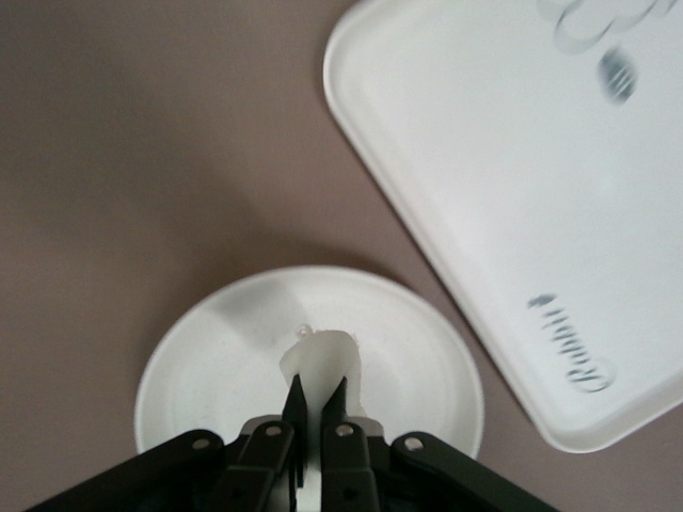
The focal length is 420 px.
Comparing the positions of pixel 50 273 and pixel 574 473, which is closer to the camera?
pixel 50 273

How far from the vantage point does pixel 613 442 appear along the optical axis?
0.278 m

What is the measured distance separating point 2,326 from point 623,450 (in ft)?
1.346

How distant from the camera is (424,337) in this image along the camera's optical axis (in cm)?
24.4

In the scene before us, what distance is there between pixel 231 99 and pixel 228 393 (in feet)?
0.555

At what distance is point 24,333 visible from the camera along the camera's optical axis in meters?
0.239

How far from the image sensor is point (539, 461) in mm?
288

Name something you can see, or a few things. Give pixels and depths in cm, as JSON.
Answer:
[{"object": "small pale cream bun", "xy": [326, 366], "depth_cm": 14.8}]

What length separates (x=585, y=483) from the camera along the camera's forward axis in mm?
296

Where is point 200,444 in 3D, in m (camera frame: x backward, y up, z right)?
(-0.108, -0.048, -0.038)

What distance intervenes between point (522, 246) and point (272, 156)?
153mm

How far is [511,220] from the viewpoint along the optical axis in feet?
0.785

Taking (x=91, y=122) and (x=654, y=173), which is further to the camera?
(x=654, y=173)

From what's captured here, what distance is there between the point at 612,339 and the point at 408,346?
0.135 meters

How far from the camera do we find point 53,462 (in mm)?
262

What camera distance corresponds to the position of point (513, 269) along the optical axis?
0.247 meters

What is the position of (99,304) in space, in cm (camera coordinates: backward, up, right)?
(-23.8, -2.5, -14.2)

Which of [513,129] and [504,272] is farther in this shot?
[504,272]
